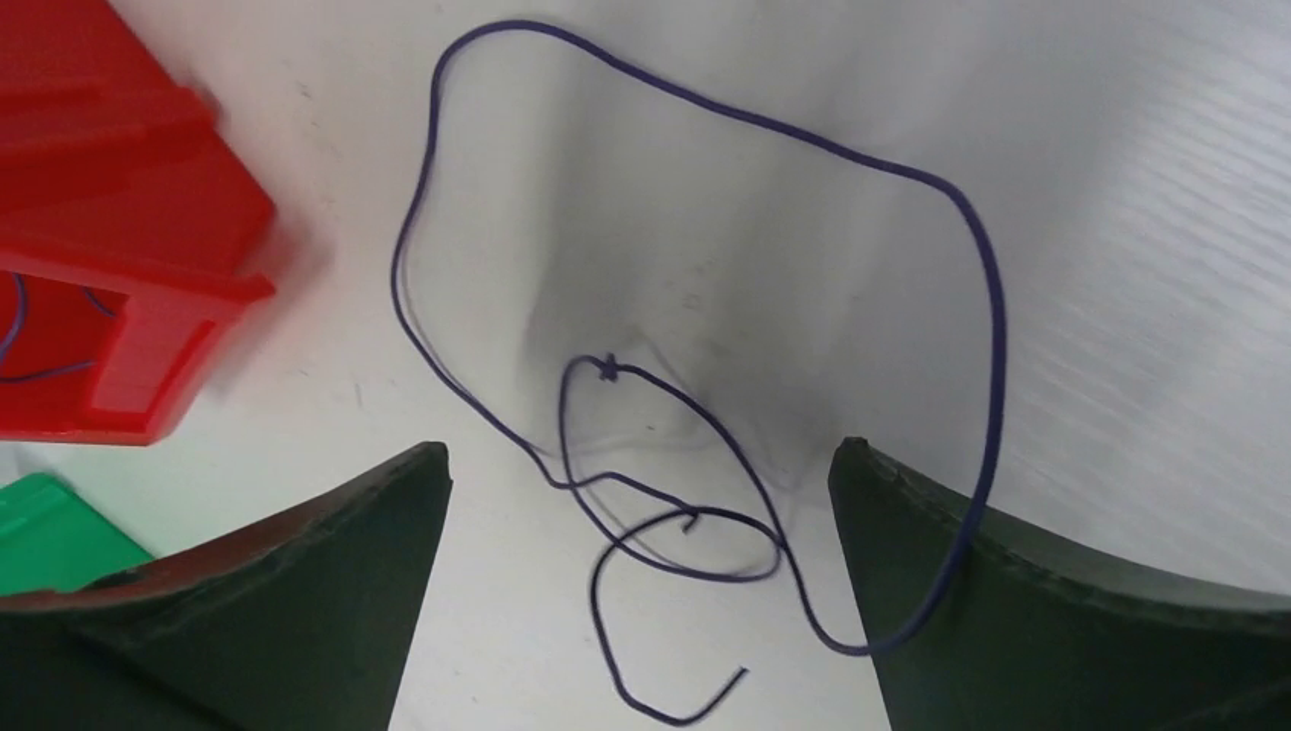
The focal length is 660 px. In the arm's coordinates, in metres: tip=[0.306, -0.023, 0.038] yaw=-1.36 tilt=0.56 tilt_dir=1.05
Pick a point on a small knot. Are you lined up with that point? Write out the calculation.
Small knot: pixel (611, 361)
Going straight down, the gripper lands at: (679, 401)
Offset right in the image: about -0.019 m
Offset up in the image: about 0.007 m
Image right, in the arm's axes = (cos(yaw), sin(yaw)) = (cos(-1.36), sin(-1.36)) = (0.209, -0.978)
Image up, in the arm's axes = (-sin(yaw), cos(yaw)) = (0.978, 0.209)
Move = offset right * image right + offset up * image up = -0.019 * (0.209, -0.978) + 0.007 * (0.978, 0.209) = (0.003, 0.020) m
Goal = tip + move = (0.306, -0.023) + (0.003, 0.020) = (0.309, -0.003) m
Distance to move = sqrt(0.003^2 + 0.020^2) = 0.02022 m
Lined up (within 0.02 m)? 0.02022 >= 0.02, so no
